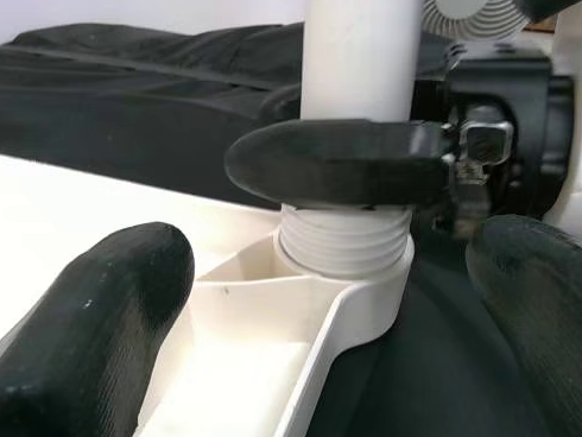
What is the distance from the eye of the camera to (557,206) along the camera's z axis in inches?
5.12

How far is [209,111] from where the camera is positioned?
0.354 m

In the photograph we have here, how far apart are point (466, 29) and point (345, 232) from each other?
52.7 cm

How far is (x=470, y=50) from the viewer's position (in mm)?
139

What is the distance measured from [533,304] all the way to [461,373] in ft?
0.358

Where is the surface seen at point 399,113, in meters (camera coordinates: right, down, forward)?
(0.032, -0.031, 0.142)

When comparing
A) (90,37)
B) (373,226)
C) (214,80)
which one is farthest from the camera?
(90,37)

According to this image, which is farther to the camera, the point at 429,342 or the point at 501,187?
the point at 429,342

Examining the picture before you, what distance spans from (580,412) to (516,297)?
2.1 cm

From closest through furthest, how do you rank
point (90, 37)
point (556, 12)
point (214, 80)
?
point (556, 12)
point (214, 80)
point (90, 37)

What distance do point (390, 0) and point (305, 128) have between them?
41mm

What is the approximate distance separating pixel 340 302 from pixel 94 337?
4.25 inches

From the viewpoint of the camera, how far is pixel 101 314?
0.208 feet

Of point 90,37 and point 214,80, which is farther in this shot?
point 90,37

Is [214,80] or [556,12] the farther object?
[214,80]

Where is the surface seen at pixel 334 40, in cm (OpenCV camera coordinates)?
(1.2, -4.9, 13.4)

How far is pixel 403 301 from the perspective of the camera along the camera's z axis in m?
0.207

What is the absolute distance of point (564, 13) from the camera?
12.2 cm

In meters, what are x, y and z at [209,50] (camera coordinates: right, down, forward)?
(-0.080, -0.165, 0.474)

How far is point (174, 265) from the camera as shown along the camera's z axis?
90mm

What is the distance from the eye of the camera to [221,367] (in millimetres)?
169

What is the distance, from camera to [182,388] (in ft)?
0.535
